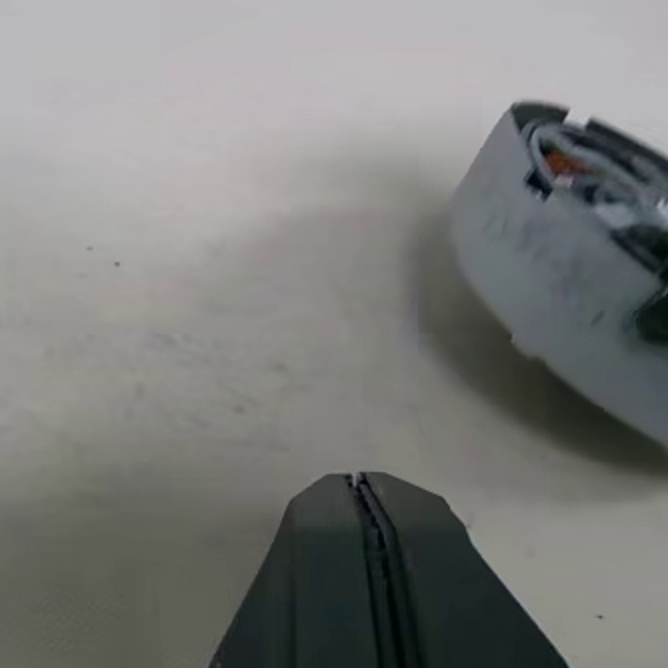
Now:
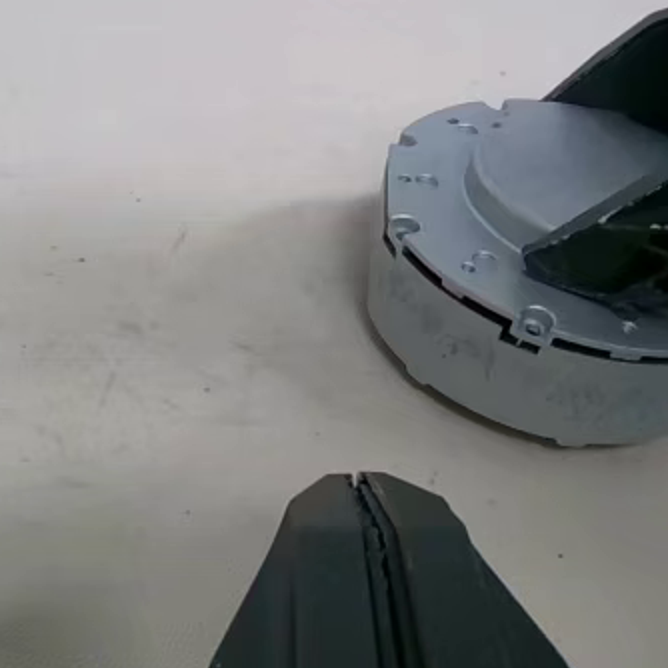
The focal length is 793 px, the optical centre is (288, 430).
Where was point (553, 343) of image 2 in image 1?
moved
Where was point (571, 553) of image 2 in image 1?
[611, 613]
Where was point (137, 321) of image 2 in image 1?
[169, 331]
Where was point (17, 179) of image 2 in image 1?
[56, 175]
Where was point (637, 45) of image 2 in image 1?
moved
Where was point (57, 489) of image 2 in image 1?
[74, 503]
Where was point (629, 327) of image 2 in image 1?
moved
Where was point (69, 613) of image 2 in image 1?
[78, 638]
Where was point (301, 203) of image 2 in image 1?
[345, 222]
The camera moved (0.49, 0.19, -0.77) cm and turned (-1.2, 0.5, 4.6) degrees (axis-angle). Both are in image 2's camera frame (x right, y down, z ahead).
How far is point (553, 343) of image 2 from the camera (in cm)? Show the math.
Match in image 1: it moved, so can't triangulate
Depth by eye ≈ 14.2 cm
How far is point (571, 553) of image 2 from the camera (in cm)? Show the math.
Match in image 1: (611, 613)
Lens distortion: small
With the camera's turn undone = (611, 613) rotated by (1.2, -0.5, -4.6) degrees = (614, 569)
Parallax in x = 614 − 571 = 43 px
Pixels from centre = 614 − 288 = 326 px
Depth = (focal length × move right − pixels from centre × move ahead) ÷ parallax = (793 × 0.49 − 326 × (-0.77)) ÷ 43 = (388.57 − (-251.02)) ÷ 43 = 639.59 ÷ 43 = 14.9 cm
